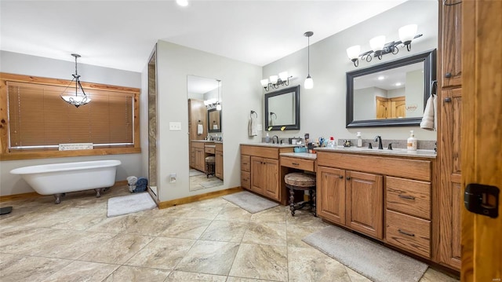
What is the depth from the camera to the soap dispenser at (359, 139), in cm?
260.4
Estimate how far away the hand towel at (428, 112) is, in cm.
177.0
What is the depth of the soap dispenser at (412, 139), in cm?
205.1
